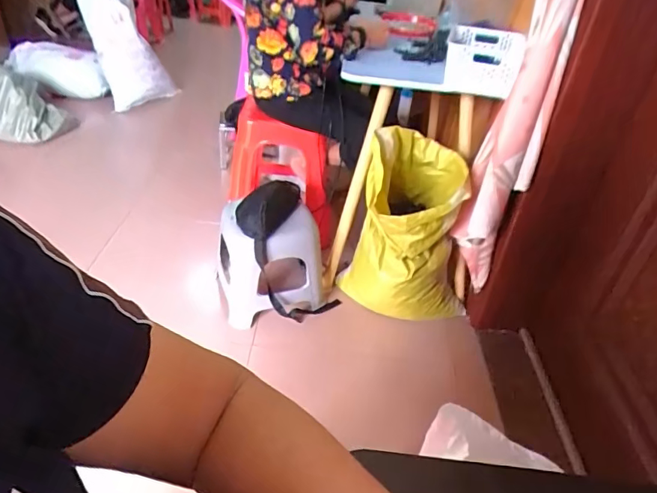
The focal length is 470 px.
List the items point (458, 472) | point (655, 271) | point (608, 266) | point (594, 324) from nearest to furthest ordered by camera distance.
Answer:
point (458, 472)
point (655, 271)
point (608, 266)
point (594, 324)

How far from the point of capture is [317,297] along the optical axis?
1518 millimetres

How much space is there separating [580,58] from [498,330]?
91.6 cm

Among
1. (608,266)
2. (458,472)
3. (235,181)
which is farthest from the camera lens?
(235,181)

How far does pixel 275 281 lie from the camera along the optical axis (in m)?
1.486

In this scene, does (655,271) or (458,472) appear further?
(655,271)

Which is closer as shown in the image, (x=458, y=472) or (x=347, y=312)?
(x=458, y=472)

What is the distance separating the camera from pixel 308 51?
1.279 m

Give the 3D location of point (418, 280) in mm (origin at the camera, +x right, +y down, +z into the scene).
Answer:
(272, 103, 1429)

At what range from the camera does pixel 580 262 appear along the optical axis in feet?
4.280

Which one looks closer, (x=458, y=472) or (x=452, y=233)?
(x=458, y=472)

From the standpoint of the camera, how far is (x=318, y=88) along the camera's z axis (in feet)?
4.855

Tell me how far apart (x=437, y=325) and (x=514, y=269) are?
0.329 m

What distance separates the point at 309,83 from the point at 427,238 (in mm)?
602

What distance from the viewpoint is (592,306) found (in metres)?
1.358

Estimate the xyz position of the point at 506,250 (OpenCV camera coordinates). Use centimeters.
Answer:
(51.9, 1.1, 137.3)

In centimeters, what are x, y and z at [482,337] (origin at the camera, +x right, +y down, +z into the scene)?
(53.5, 31.7, 163.9)

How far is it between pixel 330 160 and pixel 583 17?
95.6cm

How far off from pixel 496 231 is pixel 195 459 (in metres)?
1.161

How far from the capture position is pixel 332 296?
1.609m

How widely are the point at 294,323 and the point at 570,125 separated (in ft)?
3.113

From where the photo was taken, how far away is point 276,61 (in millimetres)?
1430

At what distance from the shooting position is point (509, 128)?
1139mm
